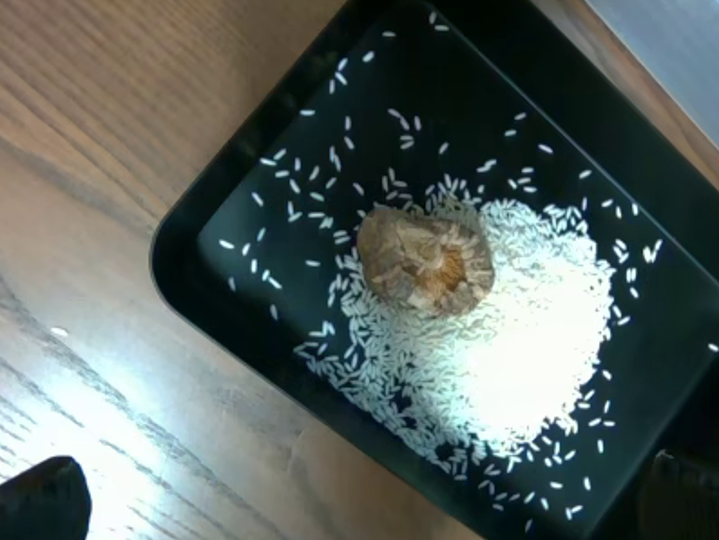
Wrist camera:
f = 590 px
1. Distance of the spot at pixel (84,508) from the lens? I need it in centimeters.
9.6 centimeters
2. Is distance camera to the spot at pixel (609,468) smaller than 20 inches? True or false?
true
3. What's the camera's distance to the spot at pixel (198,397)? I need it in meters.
0.259 meters
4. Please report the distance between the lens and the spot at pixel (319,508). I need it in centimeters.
27.2 centimeters
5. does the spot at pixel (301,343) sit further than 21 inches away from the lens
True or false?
false
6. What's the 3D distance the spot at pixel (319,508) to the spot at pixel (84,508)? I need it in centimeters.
19.3 centimeters
